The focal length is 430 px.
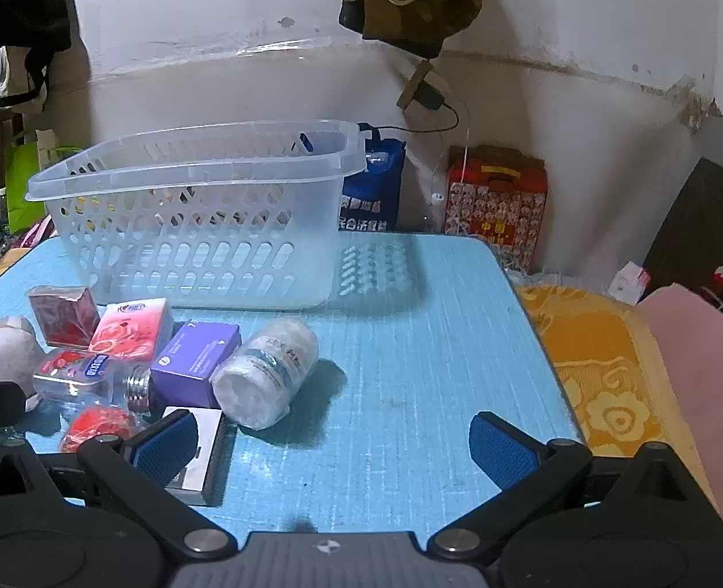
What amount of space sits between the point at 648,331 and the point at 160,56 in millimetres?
1298

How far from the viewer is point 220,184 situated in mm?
258

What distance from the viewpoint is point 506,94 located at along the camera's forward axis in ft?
3.030

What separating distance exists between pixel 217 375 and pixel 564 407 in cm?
21.7

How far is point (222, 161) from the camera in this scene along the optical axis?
25.6 centimetres

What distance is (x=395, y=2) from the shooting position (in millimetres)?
633

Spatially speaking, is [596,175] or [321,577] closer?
[321,577]

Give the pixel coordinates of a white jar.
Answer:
(266, 380)

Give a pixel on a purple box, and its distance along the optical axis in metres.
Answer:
(197, 357), 0.229 metres

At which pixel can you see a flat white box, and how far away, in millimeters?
(208,461), 195 millimeters

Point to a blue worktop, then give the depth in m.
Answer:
(426, 331), 0.322 m

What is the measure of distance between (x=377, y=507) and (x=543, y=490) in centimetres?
14.4

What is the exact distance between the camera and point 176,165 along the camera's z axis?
10.04 inches

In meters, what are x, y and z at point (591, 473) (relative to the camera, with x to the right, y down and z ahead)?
(0.050, 0.038, 0.077)

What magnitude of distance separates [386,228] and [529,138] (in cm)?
43.5

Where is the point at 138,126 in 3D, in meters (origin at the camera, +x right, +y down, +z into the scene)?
(-0.621, -0.483, 1.025)

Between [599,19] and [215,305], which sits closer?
[215,305]

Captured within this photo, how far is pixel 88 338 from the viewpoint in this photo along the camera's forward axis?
0.897 feet

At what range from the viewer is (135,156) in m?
0.410

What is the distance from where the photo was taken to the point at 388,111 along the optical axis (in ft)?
3.222
